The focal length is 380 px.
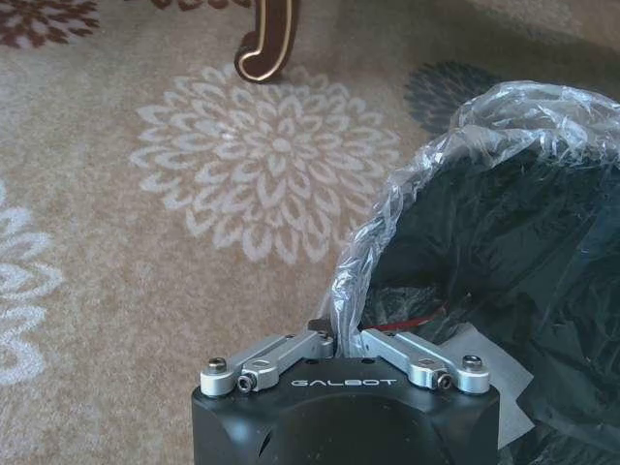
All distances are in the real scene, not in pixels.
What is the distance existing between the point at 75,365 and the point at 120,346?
45 millimetres

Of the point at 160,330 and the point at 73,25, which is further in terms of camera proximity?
the point at 73,25

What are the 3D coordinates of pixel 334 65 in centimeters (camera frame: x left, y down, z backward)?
(-4.7, -35.8, -78.5)

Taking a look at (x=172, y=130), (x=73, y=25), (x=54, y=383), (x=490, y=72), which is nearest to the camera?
(x=54, y=383)

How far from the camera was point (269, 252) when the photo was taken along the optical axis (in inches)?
20.52

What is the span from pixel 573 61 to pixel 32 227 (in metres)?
1.326

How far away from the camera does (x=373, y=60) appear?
0.827 metres

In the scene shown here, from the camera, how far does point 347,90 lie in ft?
2.461

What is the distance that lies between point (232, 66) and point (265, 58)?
8.5cm

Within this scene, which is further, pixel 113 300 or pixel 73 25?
pixel 73 25

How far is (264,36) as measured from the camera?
0.625 m

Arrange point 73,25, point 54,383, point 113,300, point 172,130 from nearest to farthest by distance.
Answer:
point 54,383 → point 113,300 → point 172,130 → point 73,25

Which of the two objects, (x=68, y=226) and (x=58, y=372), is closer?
(x=58, y=372)

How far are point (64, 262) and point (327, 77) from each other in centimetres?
56.6

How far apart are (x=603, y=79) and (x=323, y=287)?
1.075 metres

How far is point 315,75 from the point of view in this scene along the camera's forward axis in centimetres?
75.2

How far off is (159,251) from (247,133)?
0.254 metres

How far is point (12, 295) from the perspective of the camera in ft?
1.363

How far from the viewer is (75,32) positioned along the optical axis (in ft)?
2.143

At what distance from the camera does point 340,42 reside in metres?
0.836

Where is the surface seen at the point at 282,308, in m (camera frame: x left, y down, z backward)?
(0.037, 0.088, -0.483)

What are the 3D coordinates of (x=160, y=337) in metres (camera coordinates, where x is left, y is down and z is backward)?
(0.171, 0.112, -0.430)

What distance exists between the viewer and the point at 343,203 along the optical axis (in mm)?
596
